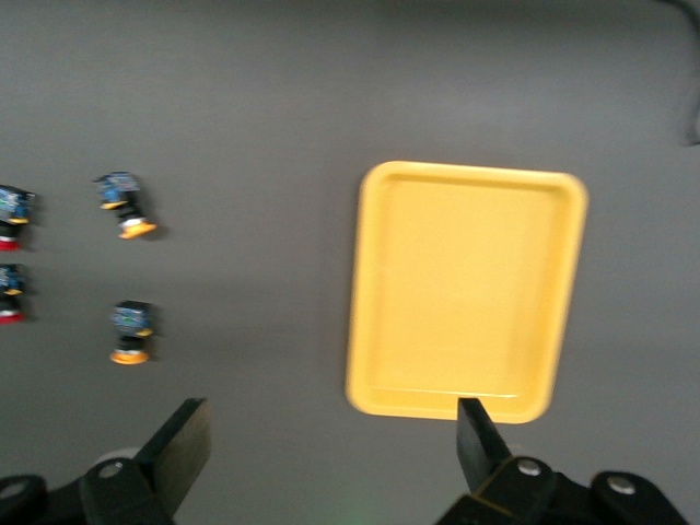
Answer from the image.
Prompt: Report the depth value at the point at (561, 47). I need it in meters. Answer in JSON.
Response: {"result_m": 0.486}

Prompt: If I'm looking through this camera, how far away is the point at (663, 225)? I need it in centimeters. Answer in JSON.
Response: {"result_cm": 53.1}

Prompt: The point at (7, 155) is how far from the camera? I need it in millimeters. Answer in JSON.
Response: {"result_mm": 528}

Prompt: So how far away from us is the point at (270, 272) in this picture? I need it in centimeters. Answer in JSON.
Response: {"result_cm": 55.5}

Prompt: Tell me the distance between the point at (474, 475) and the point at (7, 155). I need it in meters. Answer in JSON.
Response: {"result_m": 0.651}

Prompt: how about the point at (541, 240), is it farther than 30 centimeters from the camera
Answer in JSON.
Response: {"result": true}

